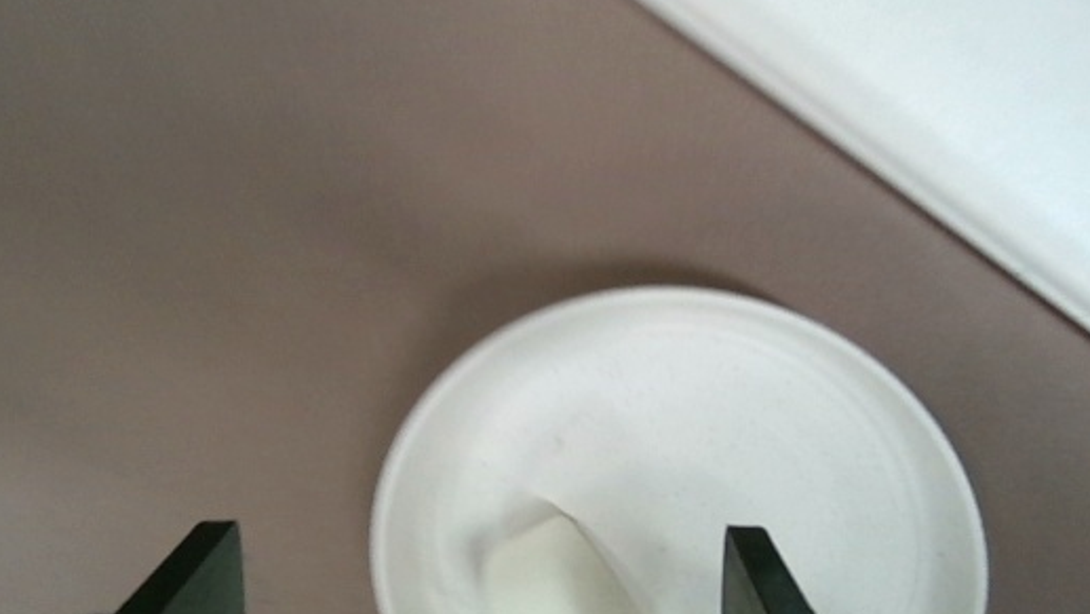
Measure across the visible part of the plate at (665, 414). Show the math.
True size ≈ 19.2 cm
Edge pixels: (376, 592), (949, 447)
Size in pixels = √((949 - 376)² + (592 - 447)²) = 591 px
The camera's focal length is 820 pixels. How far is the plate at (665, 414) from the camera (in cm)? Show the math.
Distance from the camera = focal length × true size / size in pixels = 820 × 19.2 / 591 = 26.6 cm
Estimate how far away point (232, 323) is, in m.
0.293
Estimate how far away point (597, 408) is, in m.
0.275
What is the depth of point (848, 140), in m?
0.249
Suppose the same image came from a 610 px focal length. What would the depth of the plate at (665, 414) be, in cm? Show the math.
Distance from the camera = focal length × true size / size in pixels = 610 × 19.2 / 591 = 19.8 cm
